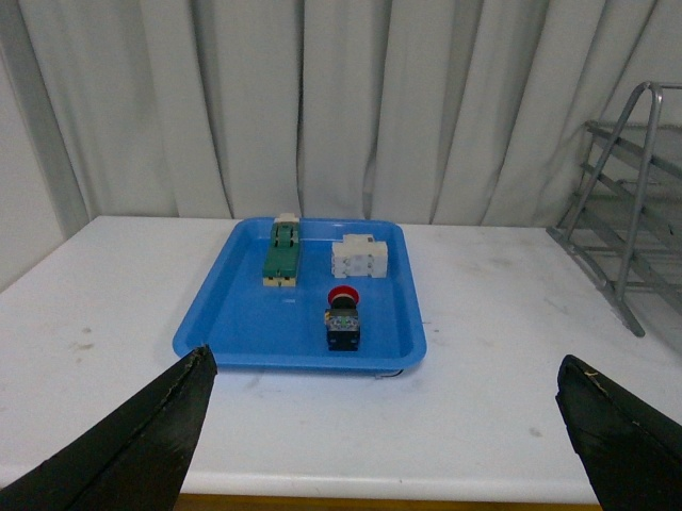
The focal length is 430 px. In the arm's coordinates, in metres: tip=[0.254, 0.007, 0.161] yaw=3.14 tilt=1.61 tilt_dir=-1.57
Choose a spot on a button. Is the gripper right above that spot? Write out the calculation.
Button: pixel (343, 316)
Where the gripper would land: below the image
Offset right in the image ≈ 0.001 m
Offset up in the image ≈ 0.308 m
Image right, in the arm's axes = (cos(yaw), sin(yaw)) = (cos(3.14), sin(3.14)) = (-1.000, 0.002)
Image up, in the arm's axes = (-sin(yaw), cos(yaw)) = (-0.002, -1.000)
Move = offset right · image right + offset up · image up = 0.001 · (-1.000, 0.002) + 0.308 · (-0.002, -1.000) = (-0.002, -0.308) m
New position = tip + move = (0.254, 0.007) + (-0.002, -0.308) = (0.252, -0.301) m
Distance to move = √((-0.002)² + (-0.308)²) = 0.308 m
Lined up (within 0.02 m)? 0.308 ≥ 0.02, so no
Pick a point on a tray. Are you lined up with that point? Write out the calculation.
Tray: pixel (245, 320)
Where the gripper would land: below the image
Offset right in the image ≈ -0.116 m
Offset up in the image ≈ 0.337 m
Image right, in the arm's axes = (cos(yaw), sin(yaw)) = (cos(3.14), sin(3.14)) = (-1.000, 0.002)
Image up, in the arm's axes = (-sin(yaw), cos(yaw)) = (-0.002, -1.000)
Move = offset right · image right + offset up · image up = -0.116 · (-1.000, 0.002) + 0.337 · (-0.002, -1.000) = (0.115, -0.337) m
New position = tip + move = (0.254, 0.007) + (0.115, -0.337) = (0.369, -0.330) m
Distance to move = √(0.115² + (-0.337)²) = 0.356 m
Lined up (within 0.02 m)? 0.356 ≥ 0.02, so no
